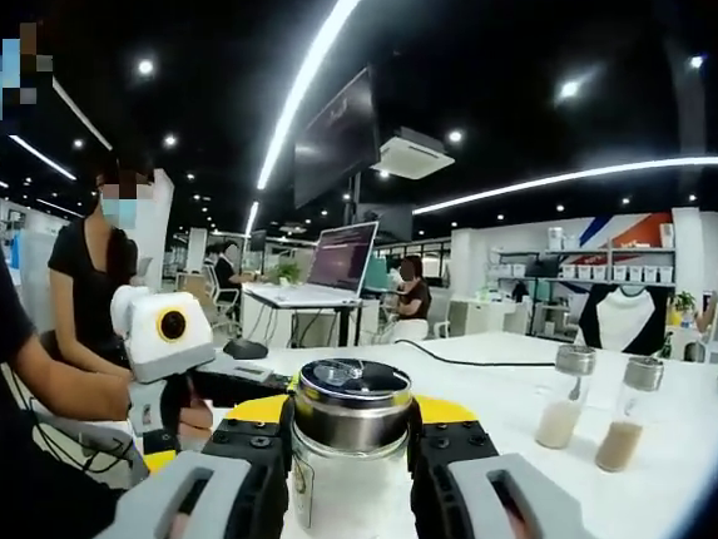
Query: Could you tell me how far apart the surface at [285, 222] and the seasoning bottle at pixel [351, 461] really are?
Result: Around 5909mm, point to point.
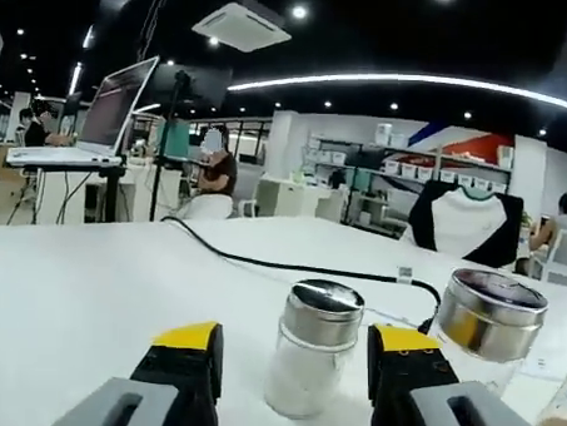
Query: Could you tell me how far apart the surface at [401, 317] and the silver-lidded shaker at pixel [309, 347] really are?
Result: Around 226mm, point to point.
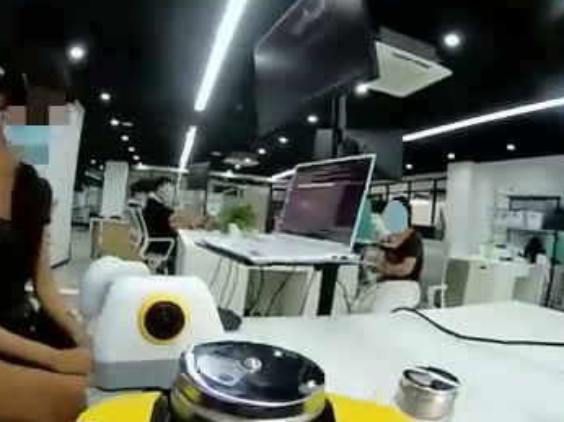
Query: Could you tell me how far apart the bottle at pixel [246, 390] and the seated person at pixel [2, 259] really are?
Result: Around 713mm, point to point.
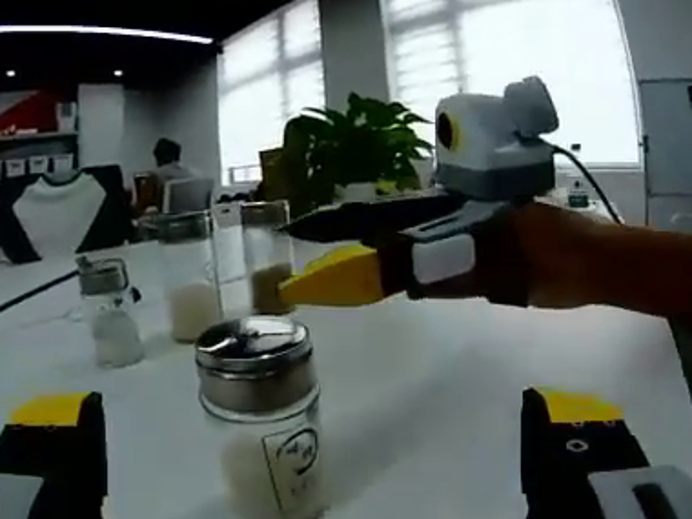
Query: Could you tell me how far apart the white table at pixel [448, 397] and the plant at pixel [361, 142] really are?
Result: Around 778mm, point to point.
